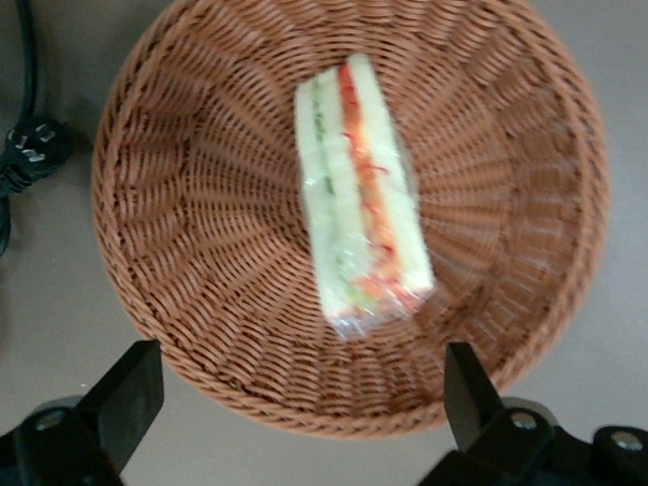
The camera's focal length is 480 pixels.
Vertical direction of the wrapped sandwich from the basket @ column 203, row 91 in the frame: down
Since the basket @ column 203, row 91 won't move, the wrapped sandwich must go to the left in the image to meet it.
